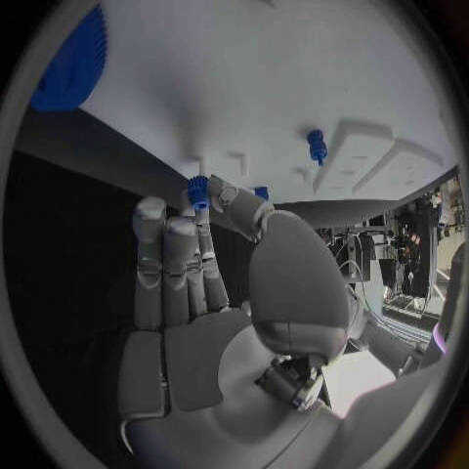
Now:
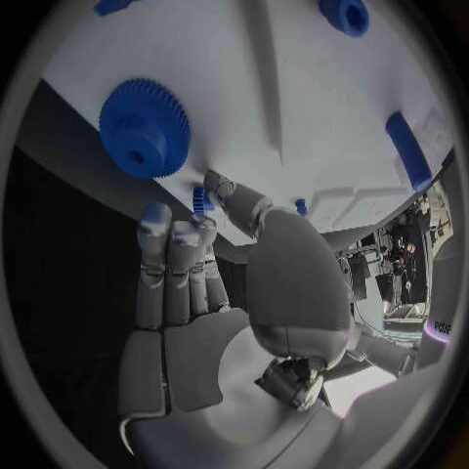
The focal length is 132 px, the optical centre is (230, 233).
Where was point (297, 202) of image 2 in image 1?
[311, 136]
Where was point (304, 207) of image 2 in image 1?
[321, 143]
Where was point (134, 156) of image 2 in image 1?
moved
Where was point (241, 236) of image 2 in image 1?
hidden
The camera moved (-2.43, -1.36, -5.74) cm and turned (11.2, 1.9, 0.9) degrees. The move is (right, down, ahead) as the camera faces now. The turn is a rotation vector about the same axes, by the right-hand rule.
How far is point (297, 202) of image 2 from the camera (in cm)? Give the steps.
Same point in image 1: (311, 136)
Lens distortion: too large to triangulate
Depth ≈ 14.8 cm
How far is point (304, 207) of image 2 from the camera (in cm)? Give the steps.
Same point in image 1: (321, 143)
Lens distortion: too large to triangulate
Depth ≈ 14.3 cm
